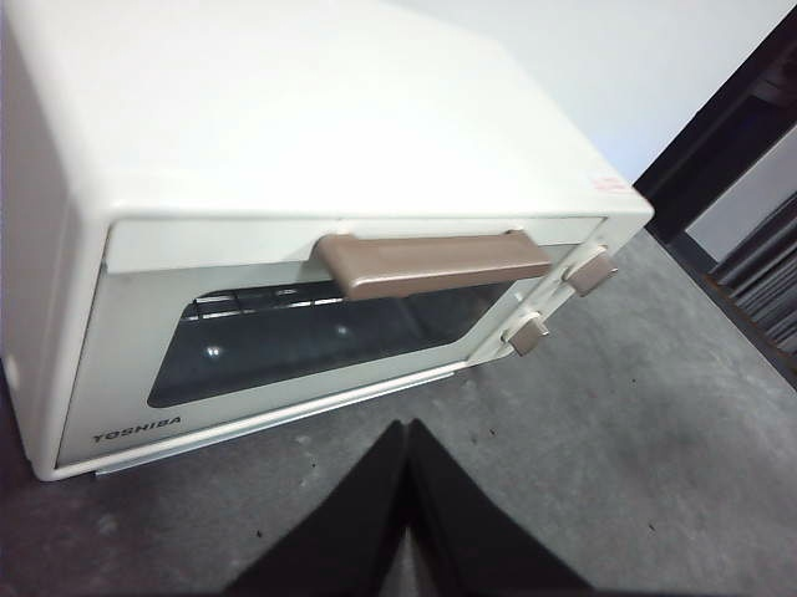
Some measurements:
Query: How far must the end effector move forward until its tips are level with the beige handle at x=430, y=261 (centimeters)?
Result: That'd be 12.6cm.
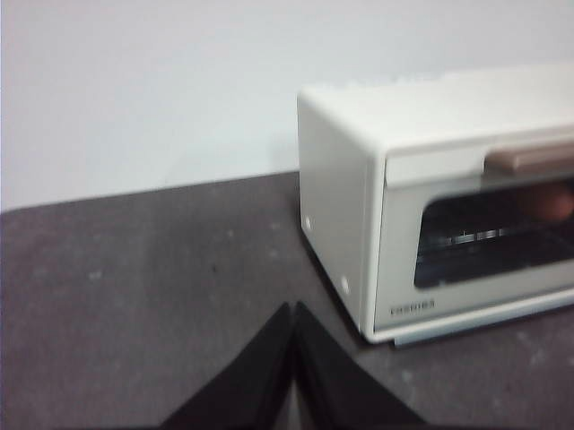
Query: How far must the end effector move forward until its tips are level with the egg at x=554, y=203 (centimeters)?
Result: That'd be 20.5cm.
